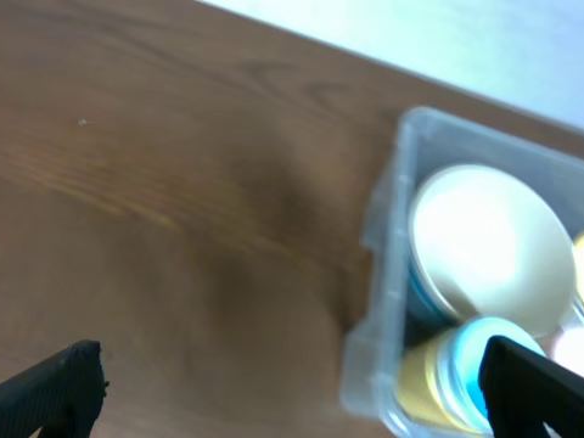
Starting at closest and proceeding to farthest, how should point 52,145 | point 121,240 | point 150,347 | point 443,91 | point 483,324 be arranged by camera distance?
1. point 483,324
2. point 150,347
3. point 121,240
4. point 52,145
5. point 443,91

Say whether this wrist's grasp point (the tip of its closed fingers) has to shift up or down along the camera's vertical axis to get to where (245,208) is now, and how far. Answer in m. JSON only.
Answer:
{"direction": "up", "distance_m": 0.045}

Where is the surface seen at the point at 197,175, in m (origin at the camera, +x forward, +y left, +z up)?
(0.437, 0.105, 0.048)

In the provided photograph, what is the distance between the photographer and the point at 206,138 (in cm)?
46.2

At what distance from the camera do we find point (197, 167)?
0.441m

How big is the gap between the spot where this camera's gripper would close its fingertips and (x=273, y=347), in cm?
29.1

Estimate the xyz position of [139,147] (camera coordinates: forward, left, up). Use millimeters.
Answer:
(435, 170, 79)

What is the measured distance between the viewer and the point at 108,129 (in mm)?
437

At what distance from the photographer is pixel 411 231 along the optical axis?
1.136ft

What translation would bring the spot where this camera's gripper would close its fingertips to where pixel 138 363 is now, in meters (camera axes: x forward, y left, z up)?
(0.244, 0.131, -0.091)

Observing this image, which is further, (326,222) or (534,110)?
(534,110)

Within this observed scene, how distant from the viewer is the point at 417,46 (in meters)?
0.558

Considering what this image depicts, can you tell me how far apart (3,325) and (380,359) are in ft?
1.019

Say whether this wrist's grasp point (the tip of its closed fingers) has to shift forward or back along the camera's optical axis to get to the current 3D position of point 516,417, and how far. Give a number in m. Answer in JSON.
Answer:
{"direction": "back", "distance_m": 0.027}

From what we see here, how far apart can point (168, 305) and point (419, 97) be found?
0.449 metres

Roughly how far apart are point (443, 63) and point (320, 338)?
1.417 ft

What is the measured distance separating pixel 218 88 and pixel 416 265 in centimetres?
33.0

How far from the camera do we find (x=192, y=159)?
0.444 meters

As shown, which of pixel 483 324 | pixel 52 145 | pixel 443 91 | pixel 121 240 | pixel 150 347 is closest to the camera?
pixel 483 324

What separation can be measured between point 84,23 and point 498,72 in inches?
22.22

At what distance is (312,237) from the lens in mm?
435

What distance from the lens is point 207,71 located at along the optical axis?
1.668ft

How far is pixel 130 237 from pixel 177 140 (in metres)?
0.129

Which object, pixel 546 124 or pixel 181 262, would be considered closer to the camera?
pixel 181 262

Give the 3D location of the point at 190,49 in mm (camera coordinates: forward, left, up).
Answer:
(519, 135, 225)

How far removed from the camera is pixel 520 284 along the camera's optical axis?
0.406 meters

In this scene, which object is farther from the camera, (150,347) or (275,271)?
(275,271)
